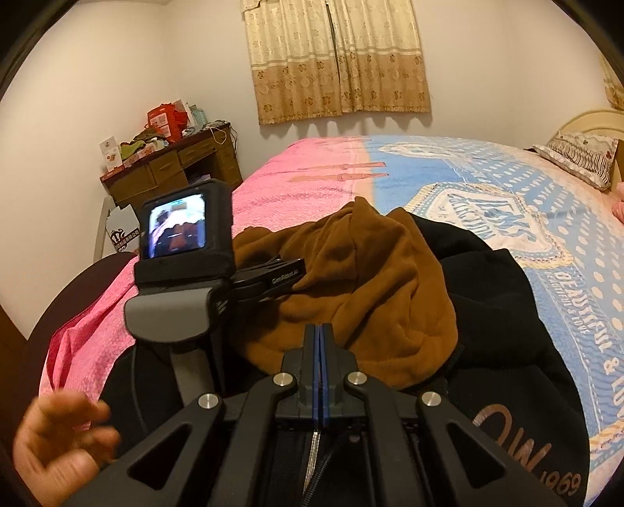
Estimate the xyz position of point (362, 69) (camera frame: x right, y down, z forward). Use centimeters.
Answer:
(40.5, -163.7, 142.7)

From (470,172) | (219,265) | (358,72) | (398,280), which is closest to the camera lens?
(219,265)

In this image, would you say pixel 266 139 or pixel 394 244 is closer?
pixel 394 244

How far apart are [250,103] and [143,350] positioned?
2.322 m

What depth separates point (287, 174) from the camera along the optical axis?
693 millimetres

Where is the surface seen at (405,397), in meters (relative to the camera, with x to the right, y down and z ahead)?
(0.034, 0.047, 0.074)

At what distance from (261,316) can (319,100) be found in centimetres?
209.0

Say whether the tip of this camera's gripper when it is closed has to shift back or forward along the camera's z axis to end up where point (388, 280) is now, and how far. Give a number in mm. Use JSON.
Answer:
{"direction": "forward", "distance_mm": 43}

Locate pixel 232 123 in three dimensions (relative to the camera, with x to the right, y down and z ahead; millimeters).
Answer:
(-799, -1436, 1951)

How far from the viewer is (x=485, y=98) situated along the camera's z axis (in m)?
1.297

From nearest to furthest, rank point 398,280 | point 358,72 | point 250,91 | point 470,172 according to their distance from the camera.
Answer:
point 398,280 → point 470,172 → point 358,72 → point 250,91

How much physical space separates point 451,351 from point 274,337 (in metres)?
0.141

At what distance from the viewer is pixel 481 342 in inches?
6.35

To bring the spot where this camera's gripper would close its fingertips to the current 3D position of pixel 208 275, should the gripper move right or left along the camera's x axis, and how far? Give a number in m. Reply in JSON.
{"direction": "left", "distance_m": 0.071}

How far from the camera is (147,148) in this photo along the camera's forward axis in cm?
110.2

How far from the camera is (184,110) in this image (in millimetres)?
1628

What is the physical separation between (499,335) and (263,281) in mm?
211

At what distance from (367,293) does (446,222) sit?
1.010ft

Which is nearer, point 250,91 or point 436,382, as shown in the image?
point 436,382

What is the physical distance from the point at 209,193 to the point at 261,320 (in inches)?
4.41

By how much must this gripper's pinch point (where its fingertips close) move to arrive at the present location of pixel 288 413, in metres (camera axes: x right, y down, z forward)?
(-0.009, 0.012, -0.060)

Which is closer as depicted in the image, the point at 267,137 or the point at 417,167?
the point at 417,167

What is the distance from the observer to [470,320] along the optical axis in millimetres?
172

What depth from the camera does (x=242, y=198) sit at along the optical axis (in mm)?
589

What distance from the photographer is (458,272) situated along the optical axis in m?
0.232

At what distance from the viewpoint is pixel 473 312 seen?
0.571 feet

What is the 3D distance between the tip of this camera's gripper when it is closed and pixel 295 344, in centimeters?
5.5
